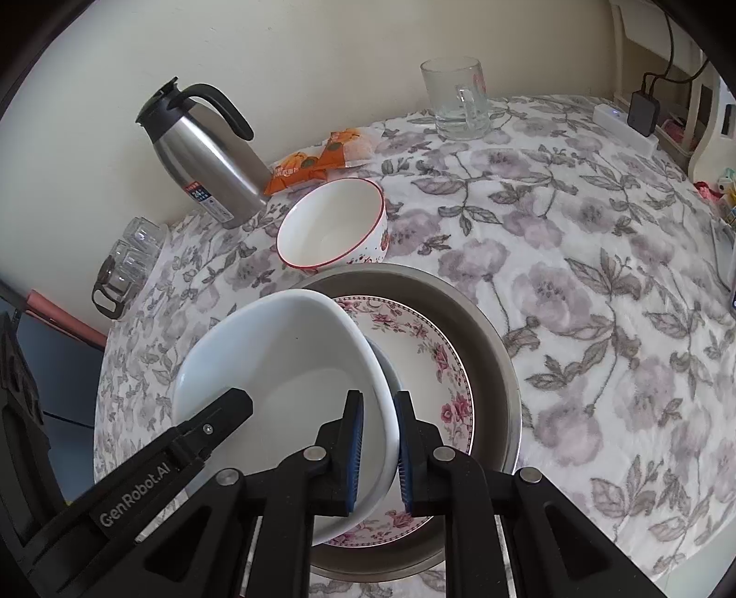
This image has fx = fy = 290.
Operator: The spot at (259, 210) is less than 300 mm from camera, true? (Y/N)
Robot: N
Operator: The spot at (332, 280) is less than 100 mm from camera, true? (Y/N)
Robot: N
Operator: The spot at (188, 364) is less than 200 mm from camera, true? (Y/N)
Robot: Y
